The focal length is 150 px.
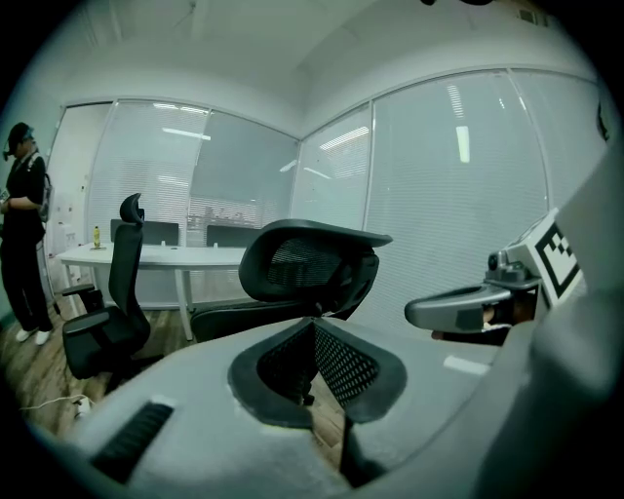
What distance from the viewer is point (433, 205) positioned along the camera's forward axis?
74.9cm

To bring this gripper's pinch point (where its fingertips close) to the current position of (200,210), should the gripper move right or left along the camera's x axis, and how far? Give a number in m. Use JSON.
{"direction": "left", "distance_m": 1.245}

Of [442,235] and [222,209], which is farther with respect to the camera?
[222,209]

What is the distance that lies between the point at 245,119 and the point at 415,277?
244.9 cm

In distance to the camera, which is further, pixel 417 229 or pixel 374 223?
pixel 374 223

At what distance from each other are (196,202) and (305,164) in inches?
56.25

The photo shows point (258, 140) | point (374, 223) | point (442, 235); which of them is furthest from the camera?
point (258, 140)

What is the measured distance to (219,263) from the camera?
1117mm

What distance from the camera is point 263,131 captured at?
162.3cm

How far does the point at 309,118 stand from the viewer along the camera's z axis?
5.932ft

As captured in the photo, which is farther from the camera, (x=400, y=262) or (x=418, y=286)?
(x=400, y=262)

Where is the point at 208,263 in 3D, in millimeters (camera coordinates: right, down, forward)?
(-836, 148, 1037)

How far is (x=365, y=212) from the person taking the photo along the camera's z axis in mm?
1150

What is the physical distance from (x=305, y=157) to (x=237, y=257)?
1568 mm

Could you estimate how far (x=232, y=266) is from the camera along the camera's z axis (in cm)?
119.4

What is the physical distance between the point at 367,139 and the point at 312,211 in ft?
3.046

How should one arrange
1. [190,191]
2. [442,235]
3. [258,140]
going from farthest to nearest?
1. [258,140]
2. [190,191]
3. [442,235]

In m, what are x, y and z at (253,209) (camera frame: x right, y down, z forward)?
(-0.734, -0.458, 1.759)

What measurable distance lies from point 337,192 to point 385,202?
517 mm

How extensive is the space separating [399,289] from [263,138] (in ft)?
7.366

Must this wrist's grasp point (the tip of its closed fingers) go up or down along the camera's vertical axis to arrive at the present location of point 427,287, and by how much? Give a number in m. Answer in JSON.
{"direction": "down", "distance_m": 0.208}

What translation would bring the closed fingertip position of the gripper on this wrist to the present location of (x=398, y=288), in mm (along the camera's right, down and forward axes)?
(585, 249, 798)

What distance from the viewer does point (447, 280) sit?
67.4 cm

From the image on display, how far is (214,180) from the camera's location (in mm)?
1410

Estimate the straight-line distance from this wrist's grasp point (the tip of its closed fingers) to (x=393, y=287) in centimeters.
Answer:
103.0

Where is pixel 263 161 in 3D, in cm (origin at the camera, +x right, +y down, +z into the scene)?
(-63.0, -109.7, 171.7)

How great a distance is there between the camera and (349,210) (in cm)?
127.2
